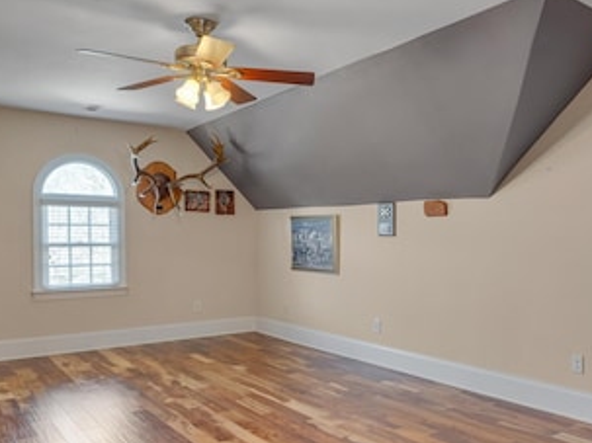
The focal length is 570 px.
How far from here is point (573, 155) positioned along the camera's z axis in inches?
145

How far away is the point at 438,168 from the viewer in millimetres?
4588

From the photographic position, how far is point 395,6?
3.23 m

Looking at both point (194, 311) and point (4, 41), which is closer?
point (4, 41)

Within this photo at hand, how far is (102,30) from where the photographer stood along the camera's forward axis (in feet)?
12.3

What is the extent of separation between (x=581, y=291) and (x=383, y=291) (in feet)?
6.94

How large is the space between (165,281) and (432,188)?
142 inches

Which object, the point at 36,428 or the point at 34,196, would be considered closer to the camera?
the point at 36,428

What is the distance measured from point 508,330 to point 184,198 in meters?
4.33

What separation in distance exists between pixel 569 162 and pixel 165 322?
494 cm

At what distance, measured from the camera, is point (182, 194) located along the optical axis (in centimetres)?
709

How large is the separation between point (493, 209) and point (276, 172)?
2843 mm

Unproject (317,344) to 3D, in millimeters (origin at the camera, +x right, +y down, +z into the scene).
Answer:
(265, 1376, 6288)

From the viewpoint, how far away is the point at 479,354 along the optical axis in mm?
4351

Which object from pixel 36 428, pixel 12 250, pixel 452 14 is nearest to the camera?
pixel 452 14

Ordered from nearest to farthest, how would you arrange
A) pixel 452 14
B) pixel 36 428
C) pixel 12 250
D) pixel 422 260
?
pixel 452 14
pixel 36 428
pixel 422 260
pixel 12 250

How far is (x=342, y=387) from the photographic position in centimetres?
463

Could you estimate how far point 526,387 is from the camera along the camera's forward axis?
3.95m

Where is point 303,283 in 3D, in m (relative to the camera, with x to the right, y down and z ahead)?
(0.12, 0.74, 6.63)

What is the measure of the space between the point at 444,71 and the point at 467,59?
0.24 meters

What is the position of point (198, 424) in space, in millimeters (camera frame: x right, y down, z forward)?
(-626, 1353, 3822)

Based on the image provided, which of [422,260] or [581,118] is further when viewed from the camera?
[422,260]

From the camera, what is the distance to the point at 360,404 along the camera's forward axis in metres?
4.14
